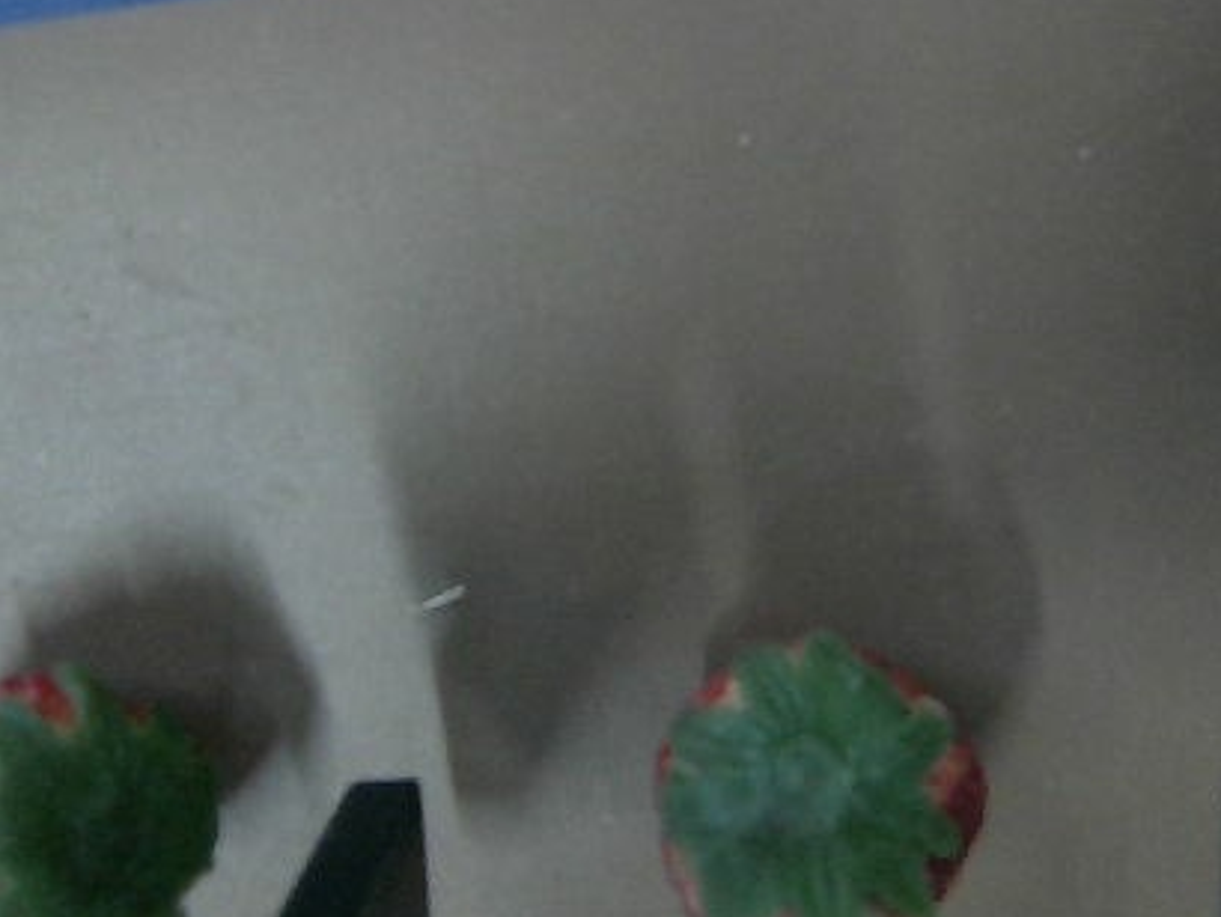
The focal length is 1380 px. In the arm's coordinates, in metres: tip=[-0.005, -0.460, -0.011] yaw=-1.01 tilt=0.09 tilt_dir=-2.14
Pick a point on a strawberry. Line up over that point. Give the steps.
Strawberry: pixel (43, 817)
Where the gripper would land: (818, 812)
Error right in the picture: about -0.074 m
Error up in the picture: about 0.020 m
Picture right, in the arm's axes = (cos(yaw), sin(yaw)) = (cos(-1.01), sin(-1.01)) = (0.532, -0.847)
Picture up, in the arm's axes = (-sin(yaw), cos(yaw)) = (0.847, 0.532)
Move = error right * picture right + error up * picture up = -0.074 * (0.532, -0.847) + 0.020 * (0.847, 0.532) = (-0.022, 0.073) m
New position = tip + move = (-0.005, -0.460) + (-0.022, 0.073) = (-0.027, -0.387) m
Length of the move = sqrt((-0.022)^2 + 0.073^2) = 0.076 m
Lined up already (within 0.02 m)? 0.076 >= 0.02, so no
